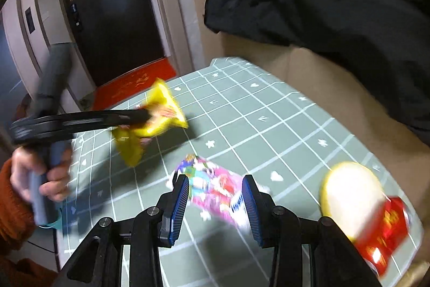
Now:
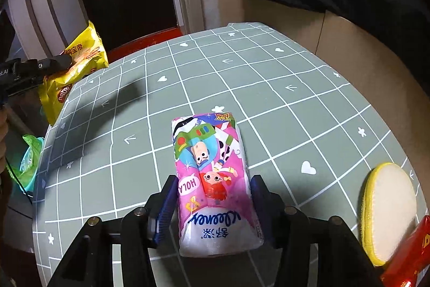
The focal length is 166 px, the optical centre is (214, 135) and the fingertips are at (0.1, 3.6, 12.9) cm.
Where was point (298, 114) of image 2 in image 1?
[268, 138]
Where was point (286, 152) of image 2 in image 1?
[259, 167]
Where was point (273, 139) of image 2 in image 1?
[250, 160]
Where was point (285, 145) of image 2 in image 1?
[258, 162]
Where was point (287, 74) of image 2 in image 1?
[260, 107]
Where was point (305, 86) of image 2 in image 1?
[274, 115]
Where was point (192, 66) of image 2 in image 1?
[187, 109]
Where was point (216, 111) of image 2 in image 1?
[208, 145]
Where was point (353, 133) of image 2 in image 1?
[314, 145]
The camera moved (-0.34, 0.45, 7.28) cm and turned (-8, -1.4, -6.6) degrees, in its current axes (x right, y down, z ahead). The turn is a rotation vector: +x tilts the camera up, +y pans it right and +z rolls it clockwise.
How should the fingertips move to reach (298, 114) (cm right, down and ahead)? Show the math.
Same point in image 1: (268, 138)
Lens distortion: too large to triangulate
Depth by eye ≈ 15.9 cm
Right of the camera ≈ 8.9 cm
Down from the camera ≈ -2.3 cm
From the fingertips = (right, down, depth) - fingertips = (8.9, -2.3, 15.9) - (0.1, 3.6, 12.9) = (8.8, -5.9, 3.0) cm
Would the fingertips close on that exact spot? no
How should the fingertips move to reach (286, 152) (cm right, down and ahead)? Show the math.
Same point in image 1: (259, 167)
Lens distortion: too large to triangulate
Depth by eye ≈ 13.6 cm
Right of the camera ≈ 6.3 cm
Down from the camera ≈ 1.4 cm
From the fingertips = (right, down, depth) - fingertips = (6.3, 1.4, 13.6) - (0.1, 3.6, 12.9) = (6.2, -2.2, 0.7) cm
Would the fingertips close on that exact spot? no
